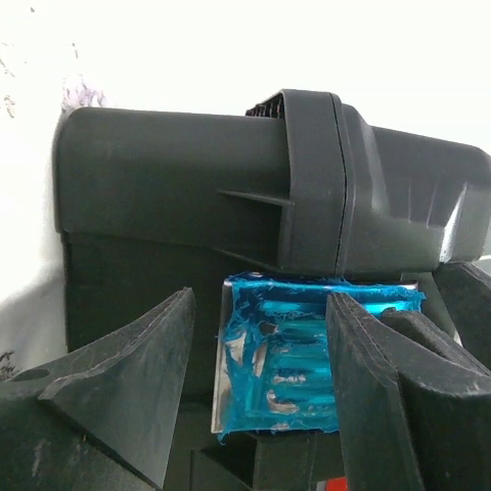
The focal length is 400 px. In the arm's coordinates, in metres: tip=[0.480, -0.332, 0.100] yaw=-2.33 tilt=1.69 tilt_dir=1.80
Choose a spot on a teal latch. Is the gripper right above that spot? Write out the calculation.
Teal latch: at (297, 348)
Going straight down, the gripper lands at: (261, 300)
Offset right in the image ~ -0.005 m, ignoring height (the point only appears right of the landing spot because of the viewpoint)
Offset up in the image ~ 0.019 m, ignoring height (the point only appears below the landing spot because of the viewpoint)
Image right, in the arm's axes = (cos(yaw), sin(yaw)) = (cos(-2.33), sin(-2.33)) = (-0.688, -0.725)
Image up, in the arm's axes = (-sin(yaw), cos(yaw)) = (0.725, -0.688)
Move = offset right * image right + offset up * image up = -0.005 * (-0.688, -0.725) + 0.019 * (0.725, -0.688) = (0.017, -0.009) m
Goal = tip + move = (0.480, -0.332) + (0.017, -0.009) = (0.497, -0.341) m
Length of the move = sqrt(0.017**2 + (-0.009)**2) = 0.019 m
Lined up (within 0.02 m)? 0.019 < 0.02, so yes
